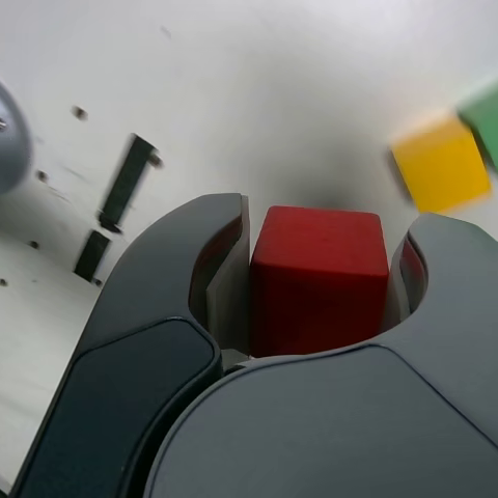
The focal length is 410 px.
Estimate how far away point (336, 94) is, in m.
0.248
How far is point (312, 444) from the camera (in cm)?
5.3
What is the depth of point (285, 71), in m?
0.247
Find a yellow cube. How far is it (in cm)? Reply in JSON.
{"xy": [440, 164], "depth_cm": 22.4}
